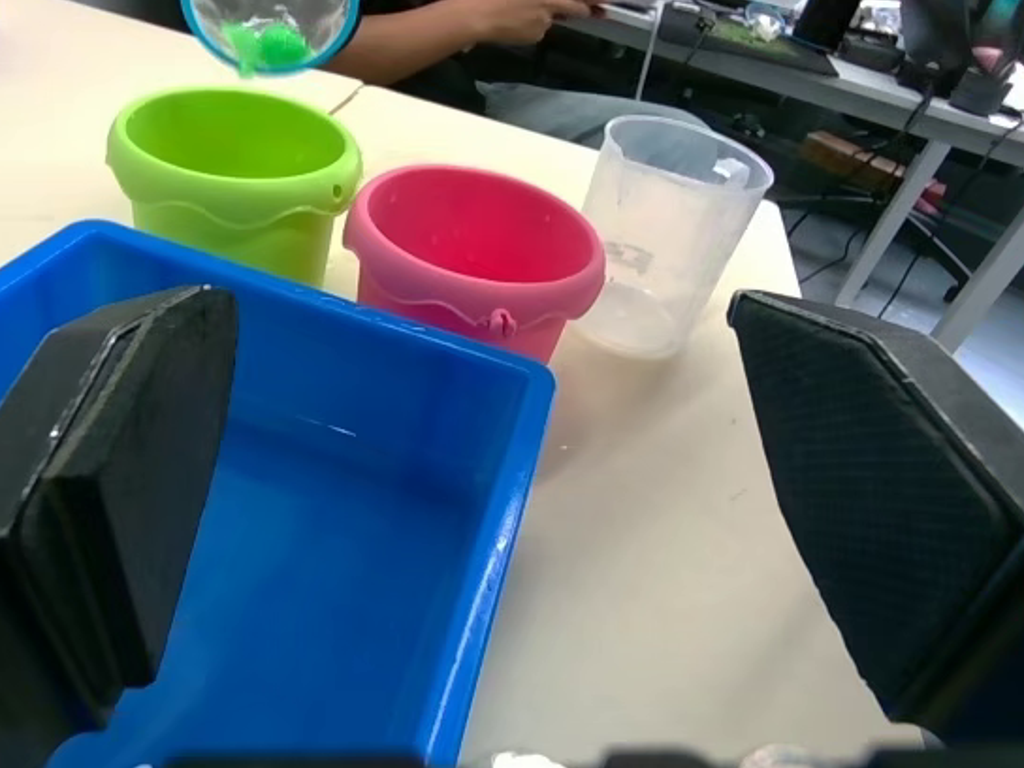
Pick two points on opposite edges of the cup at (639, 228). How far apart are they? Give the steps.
True span ~ 8.8 cm
Endpoints: (586, 202), (722, 270)
Apparent span = sqrt((722 - 586)**2 + (270 - 202)**2) = 152 px
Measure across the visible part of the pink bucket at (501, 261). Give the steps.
True span ~ 11.3 cm
Endpoints: (351, 213), (600, 293)
Apparent span = sqrt((600 - 351)**2 + (293 - 213)**2) = 262 px
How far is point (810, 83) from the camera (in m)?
1.031
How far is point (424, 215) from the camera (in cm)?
36.9
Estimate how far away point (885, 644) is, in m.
0.069
